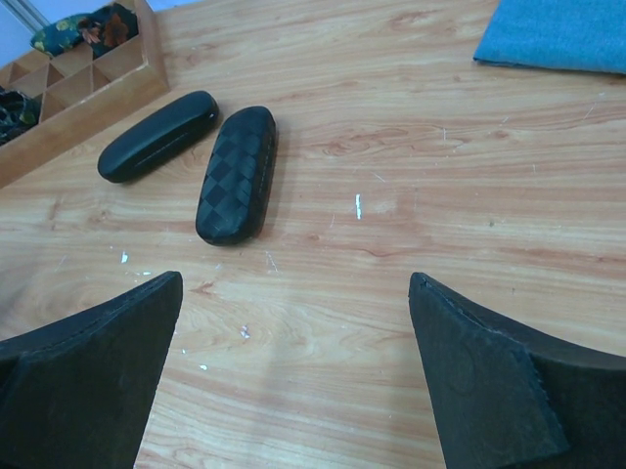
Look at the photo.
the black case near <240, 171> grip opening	62 mm
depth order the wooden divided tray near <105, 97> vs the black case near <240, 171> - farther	the wooden divided tray
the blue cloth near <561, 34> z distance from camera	330 mm
